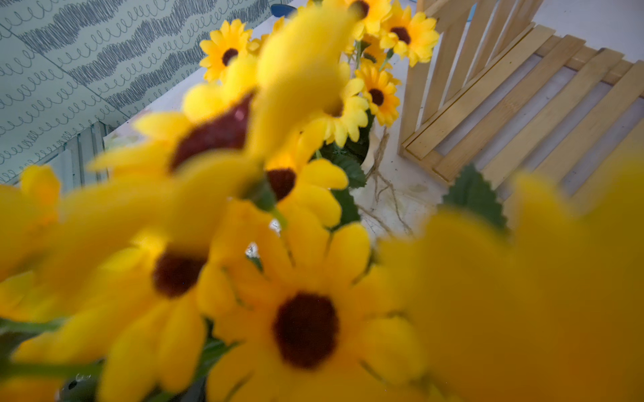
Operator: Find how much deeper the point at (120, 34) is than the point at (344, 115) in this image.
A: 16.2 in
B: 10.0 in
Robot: B
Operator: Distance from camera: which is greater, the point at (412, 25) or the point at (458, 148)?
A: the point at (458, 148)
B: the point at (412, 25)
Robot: A
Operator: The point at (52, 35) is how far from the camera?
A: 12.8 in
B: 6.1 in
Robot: A
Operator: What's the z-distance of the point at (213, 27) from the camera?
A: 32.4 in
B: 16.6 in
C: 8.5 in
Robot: B
